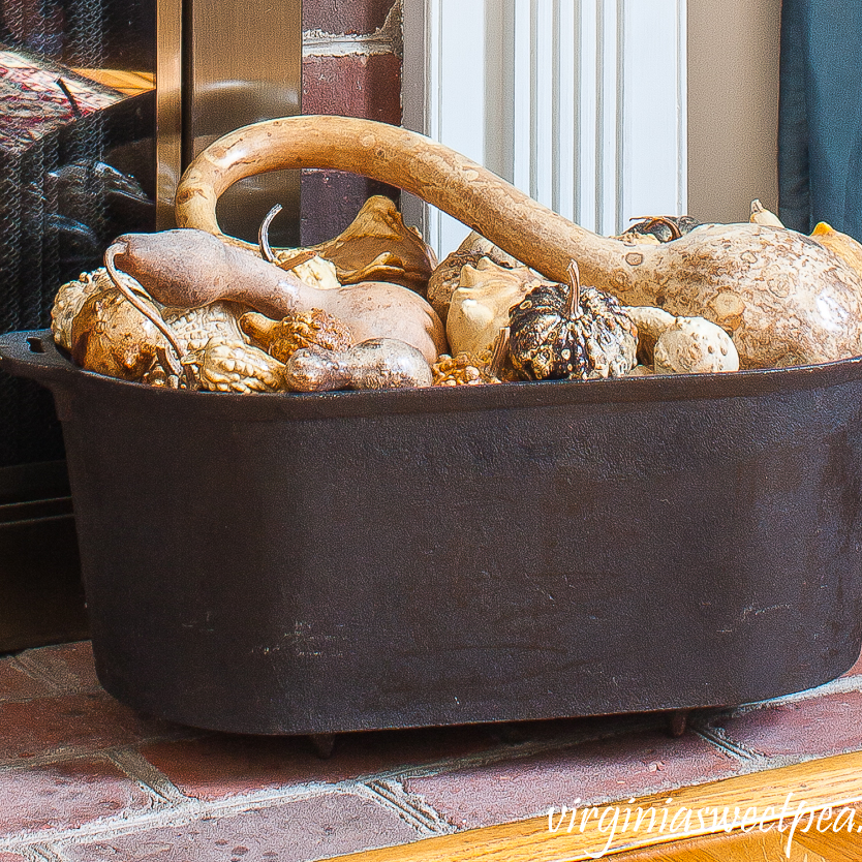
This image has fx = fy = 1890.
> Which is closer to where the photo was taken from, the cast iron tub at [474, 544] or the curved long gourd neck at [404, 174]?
The cast iron tub
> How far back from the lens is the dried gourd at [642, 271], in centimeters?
116.9 centimeters
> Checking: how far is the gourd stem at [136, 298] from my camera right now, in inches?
42.8 inches
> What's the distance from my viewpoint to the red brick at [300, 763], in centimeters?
112.0 centimeters
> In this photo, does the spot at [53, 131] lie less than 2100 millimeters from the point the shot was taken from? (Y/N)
Y
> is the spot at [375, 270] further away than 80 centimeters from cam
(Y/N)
Y
